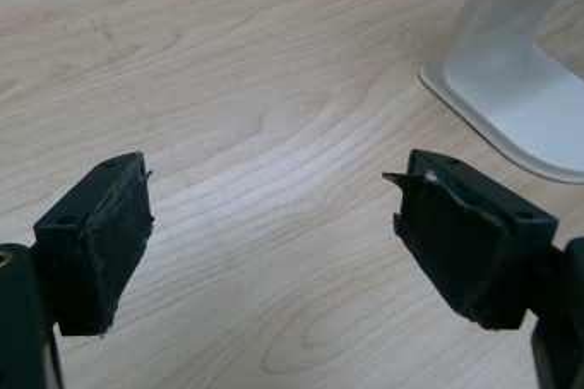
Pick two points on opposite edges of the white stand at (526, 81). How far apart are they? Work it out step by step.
Real size ≈ 11.9 cm
Edges: (423, 81), (583, 81)
Size in the image = 583 - 423 = 160 px
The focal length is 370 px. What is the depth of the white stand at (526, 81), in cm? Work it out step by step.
Distance from the camera = focal length * real size / size in the image = 370 * 11.9 / 160 = 27.5 cm
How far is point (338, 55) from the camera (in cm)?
28.1
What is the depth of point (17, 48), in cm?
25.4
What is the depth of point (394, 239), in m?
0.20
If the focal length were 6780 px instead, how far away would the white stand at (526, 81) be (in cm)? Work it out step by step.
Distance from the camera = focal length * real size / size in the image = 6780 * 11.9 / 160 = 504.3 cm
